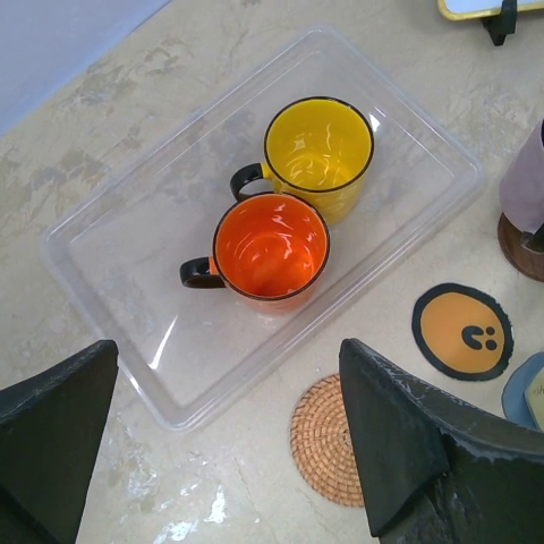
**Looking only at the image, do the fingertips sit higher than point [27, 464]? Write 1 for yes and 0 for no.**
1

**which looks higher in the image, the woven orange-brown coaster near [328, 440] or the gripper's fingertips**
the gripper's fingertips

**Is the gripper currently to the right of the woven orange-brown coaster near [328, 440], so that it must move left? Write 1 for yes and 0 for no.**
0

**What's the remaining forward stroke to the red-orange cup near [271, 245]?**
213 millimetres

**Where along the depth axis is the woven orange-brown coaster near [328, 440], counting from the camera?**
375 millimetres

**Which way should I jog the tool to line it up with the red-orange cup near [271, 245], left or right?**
right

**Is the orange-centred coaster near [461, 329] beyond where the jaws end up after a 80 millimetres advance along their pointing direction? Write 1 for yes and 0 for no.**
1

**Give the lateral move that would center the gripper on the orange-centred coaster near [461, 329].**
right: 196 millimetres

